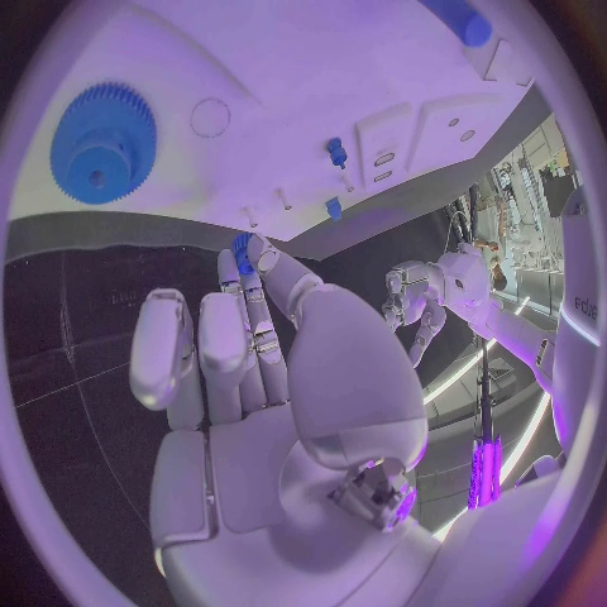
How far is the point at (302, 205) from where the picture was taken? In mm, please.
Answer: 217 millimeters
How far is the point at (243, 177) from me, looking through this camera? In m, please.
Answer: 0.125 meters
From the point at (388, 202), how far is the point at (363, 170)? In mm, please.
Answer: 199 millimeters
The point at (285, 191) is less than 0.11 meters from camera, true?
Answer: Nope
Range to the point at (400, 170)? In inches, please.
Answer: 7.0 inches
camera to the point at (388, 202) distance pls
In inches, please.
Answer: 12.2 inches
